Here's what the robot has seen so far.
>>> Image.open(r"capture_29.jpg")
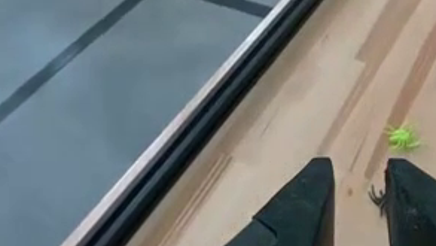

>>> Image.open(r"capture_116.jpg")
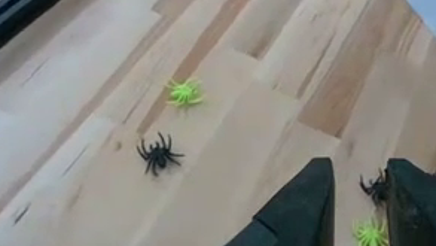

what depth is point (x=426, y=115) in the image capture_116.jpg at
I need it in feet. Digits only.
1.3
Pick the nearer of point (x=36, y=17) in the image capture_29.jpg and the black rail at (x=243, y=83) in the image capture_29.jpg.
black rail at (x=243, y=83) in the image capture_29.jpg
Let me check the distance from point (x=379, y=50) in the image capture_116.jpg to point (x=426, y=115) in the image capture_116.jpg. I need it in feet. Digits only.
0.3
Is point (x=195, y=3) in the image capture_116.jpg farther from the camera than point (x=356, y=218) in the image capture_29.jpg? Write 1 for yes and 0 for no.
1
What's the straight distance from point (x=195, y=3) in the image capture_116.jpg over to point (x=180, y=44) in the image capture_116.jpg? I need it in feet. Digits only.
0.2
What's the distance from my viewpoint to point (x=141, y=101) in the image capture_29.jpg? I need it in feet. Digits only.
5.9
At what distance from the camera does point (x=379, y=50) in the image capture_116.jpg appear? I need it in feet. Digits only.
1.4
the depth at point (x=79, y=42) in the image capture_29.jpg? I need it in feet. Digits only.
6.9
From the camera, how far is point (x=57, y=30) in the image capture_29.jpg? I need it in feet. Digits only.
7.3
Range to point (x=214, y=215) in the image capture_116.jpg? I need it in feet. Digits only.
1.1
